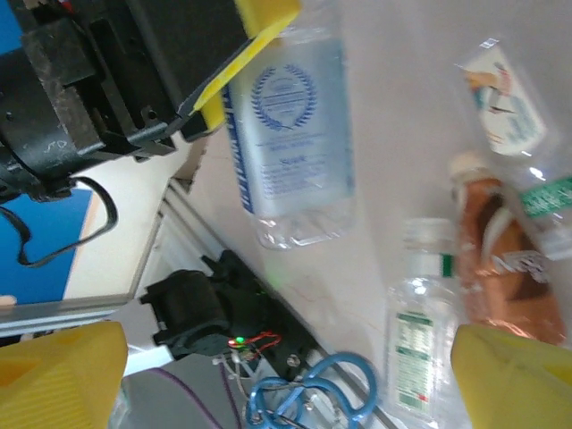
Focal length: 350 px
**Question:** The green-labelled bottle near <414, 335> needs to end up where the white-labelled bottle near <502, 98> is; how far left/right, up/down and forward/back should it go by the camera's axes? Measure in cm.
**Answer:** right 5.0 centimeters; up 17.3 centimeters; back 3.1 centimeters

**Question:** In the photo, does the brown-labelled bottle near <505, 259> lie right or left of the green-labelled bottle near <414, 335>?
**Answer:** right

**Question:** In the image, is the brown-labelled bottle near <505, 259> up or down from the green-labelled bottle near <414, 335>?
**Answer:** up

